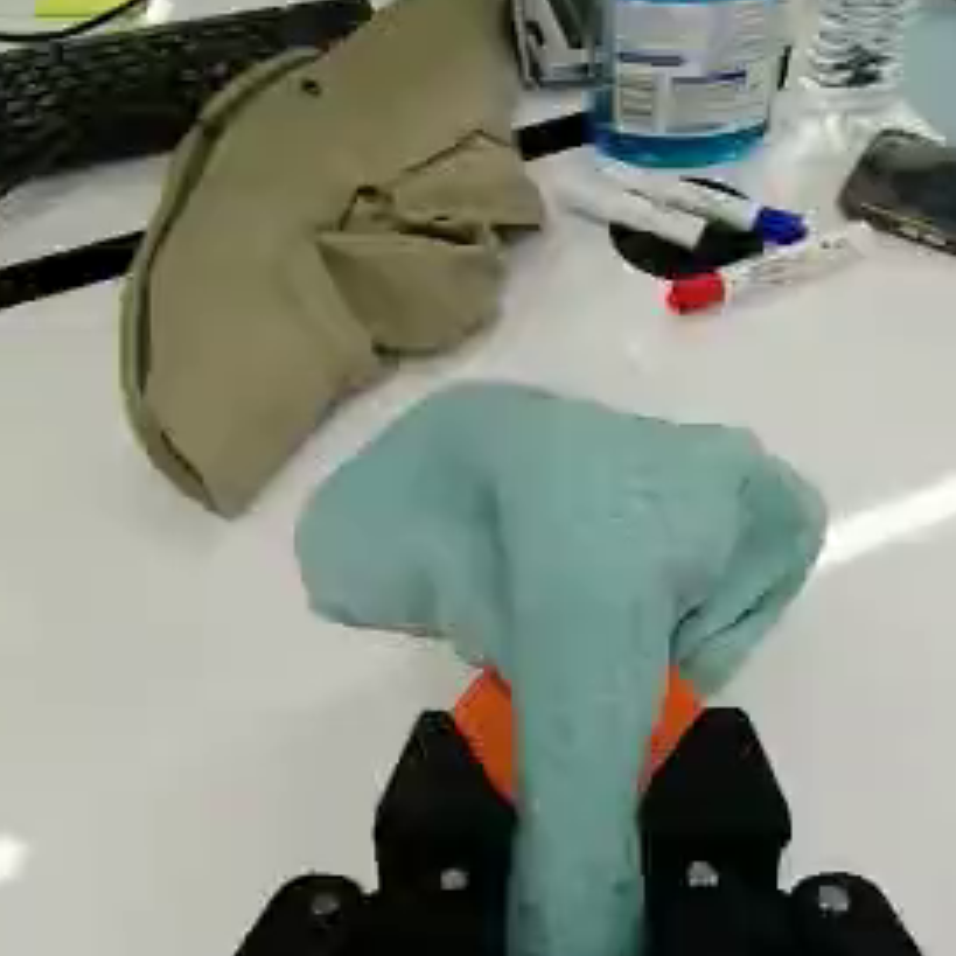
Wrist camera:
If the tan cap located at column 316, row 250 were pushed sideways until it fit snugly against the spray bottle located at column 688, row 1, which way would it travel in the photo, right or left? -> Right
Which side of the image centre has room free of the spray bottle located at column 688, row 1, left or right? -> Left
If you crop this photo from the bottom edge upward, is the spray bottle located at column 688, row 1 the last of the two to be cut away, compared with the tan cap located at column 316, row 250? -> Yes
